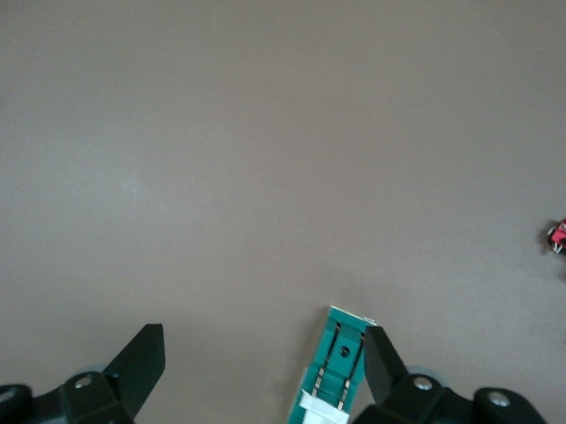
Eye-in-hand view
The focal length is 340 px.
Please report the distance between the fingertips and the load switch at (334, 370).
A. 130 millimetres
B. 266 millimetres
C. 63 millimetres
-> A. 130 millimetres
